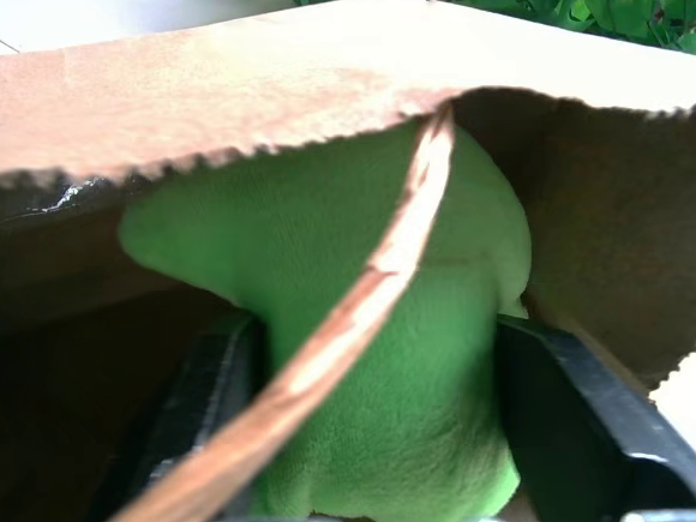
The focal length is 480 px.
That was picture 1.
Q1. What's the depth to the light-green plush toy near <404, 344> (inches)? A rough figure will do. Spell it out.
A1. Three inches.

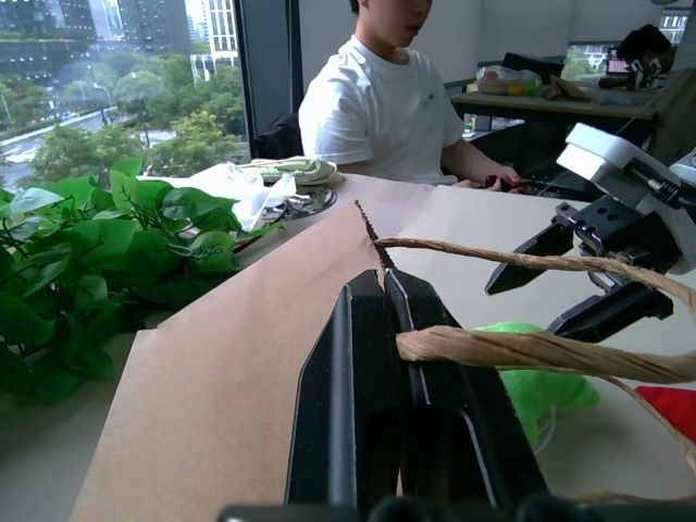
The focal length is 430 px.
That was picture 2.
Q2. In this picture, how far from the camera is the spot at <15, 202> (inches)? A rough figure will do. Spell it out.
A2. Thirteen inches.

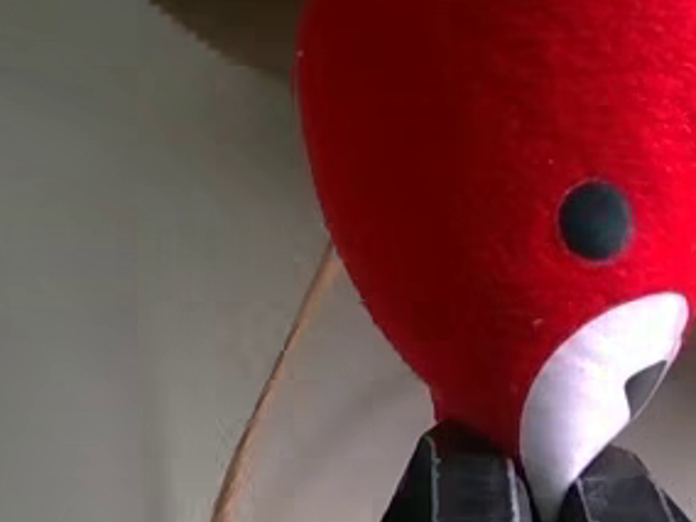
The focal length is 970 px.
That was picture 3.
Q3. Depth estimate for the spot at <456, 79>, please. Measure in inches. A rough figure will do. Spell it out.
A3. Three inches.

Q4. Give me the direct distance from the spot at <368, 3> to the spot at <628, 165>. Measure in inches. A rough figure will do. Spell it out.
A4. One inch.

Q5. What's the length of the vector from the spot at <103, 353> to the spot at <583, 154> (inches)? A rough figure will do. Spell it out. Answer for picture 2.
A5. Fourteen inches.

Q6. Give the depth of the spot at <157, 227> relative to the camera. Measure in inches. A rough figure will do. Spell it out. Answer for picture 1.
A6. Four inches.

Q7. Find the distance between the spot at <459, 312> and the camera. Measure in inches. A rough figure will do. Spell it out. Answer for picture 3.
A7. Three inches.

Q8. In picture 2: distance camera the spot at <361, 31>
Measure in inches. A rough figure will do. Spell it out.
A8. Thirty-seven inches.

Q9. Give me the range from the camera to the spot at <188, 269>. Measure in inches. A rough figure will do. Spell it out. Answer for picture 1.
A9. Four inches.

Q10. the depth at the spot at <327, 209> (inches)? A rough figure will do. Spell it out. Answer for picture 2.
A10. Twenty-five inches.

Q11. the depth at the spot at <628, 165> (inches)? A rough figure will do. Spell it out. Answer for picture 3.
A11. Three inches.

